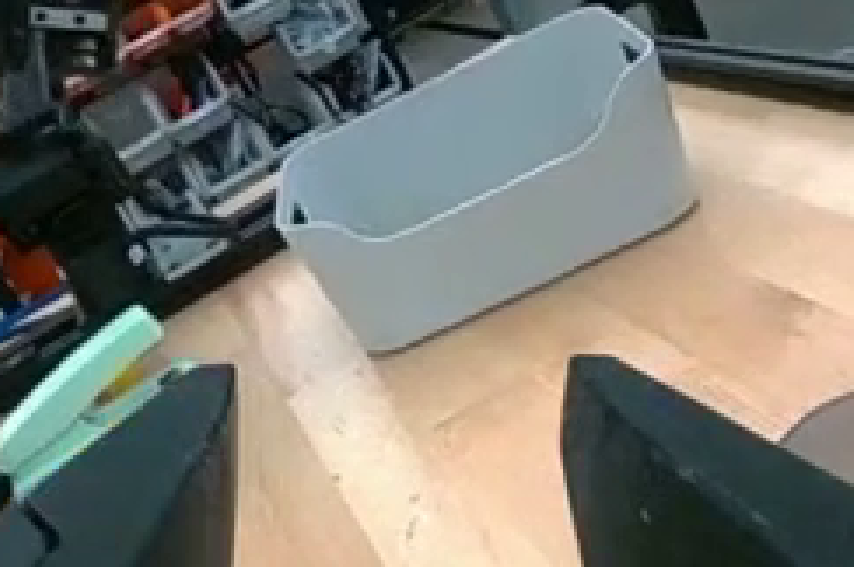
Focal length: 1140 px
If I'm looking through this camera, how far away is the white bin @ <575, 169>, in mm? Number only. 511
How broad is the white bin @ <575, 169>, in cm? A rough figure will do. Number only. 18
